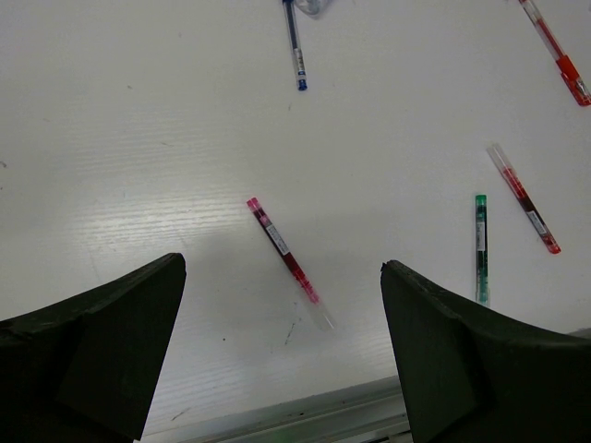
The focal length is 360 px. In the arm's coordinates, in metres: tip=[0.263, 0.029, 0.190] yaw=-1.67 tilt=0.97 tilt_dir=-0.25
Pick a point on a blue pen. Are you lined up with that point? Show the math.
Blue pen: pixel (300, 68)
Going straight down, the gripper lands at: (245, 257)
Offset right in the picture ≈ 0.048 m
Offset up in the picture ≈ 0.177 m
Picture right, in the arm's axes = (cos(yaw), sin(yaw)) = (cos(-1.67), sin(-1.67)) = (-0.099, -0.995)
Picture up, in the arm's axes = (-sin(yaw), cos(yaw)) = (0.995, -0.099)
Move = offset right × picture right + offset up × picture up = 0.048 × (-0.099, -0.995) + 0.177 × (0.995, -0.099) = (0.171, -0.065) m
Goal = tip + move = (0.263, 0.029) + (0.171, -0.065) = (0.434, -0.036) m
Distance to move = √(0.171² + (-0.065)²) = 0.183 m
Lined up (within 0.02 m)? 0.183 ≥ 0.02, so no
